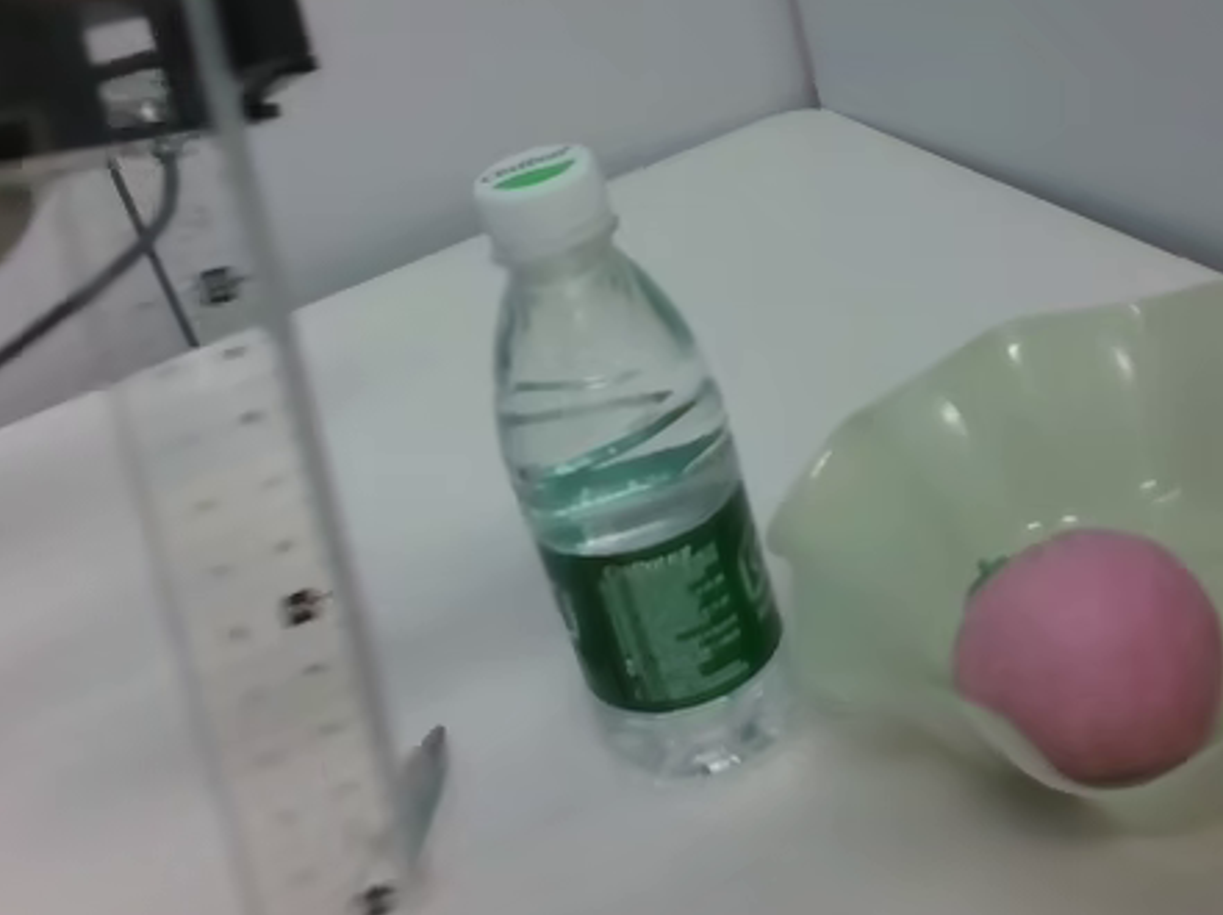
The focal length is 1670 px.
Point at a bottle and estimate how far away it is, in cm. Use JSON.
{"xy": [630, 530], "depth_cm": 42.7}
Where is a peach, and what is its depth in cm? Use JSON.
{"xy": [1088, 655], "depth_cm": 40.0}
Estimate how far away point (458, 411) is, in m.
0.703
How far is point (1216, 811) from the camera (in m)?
0.394
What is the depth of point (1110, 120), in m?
0.686
